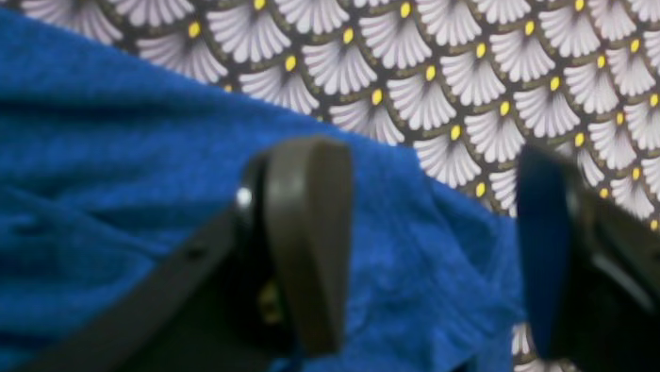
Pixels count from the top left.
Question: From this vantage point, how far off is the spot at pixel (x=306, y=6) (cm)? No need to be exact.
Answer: 22

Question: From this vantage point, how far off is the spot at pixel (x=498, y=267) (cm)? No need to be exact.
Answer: 20

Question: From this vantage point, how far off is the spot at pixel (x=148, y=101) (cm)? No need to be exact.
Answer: 21

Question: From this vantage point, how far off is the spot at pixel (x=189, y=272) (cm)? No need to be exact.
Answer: 9

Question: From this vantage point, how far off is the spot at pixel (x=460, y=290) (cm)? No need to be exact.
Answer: 20

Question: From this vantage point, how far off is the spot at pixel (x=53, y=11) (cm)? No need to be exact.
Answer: 21

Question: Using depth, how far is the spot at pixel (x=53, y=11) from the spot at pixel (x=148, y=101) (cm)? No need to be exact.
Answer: 5

